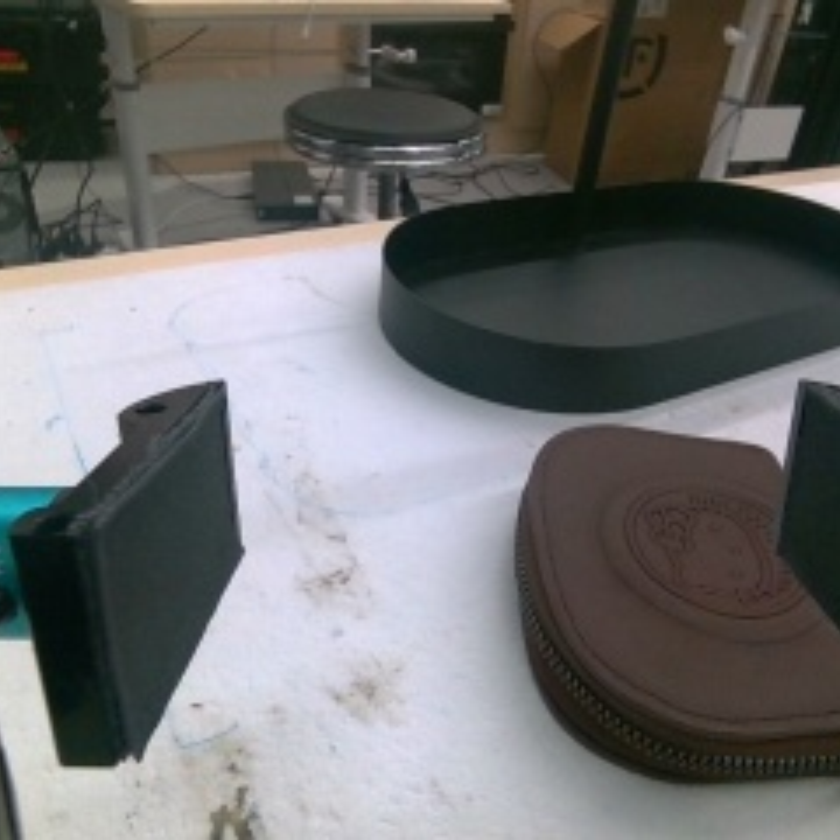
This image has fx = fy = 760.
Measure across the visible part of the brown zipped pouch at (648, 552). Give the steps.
True size ≈ 10.5 cm
Endpoints: (588, 428), (756, 775)
Apparent size = sqrt((756 - 588)^2 + (775 - 428)^2) = 386 px
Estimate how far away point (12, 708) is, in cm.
17.6
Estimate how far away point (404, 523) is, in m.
0.24
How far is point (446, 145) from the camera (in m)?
1.13
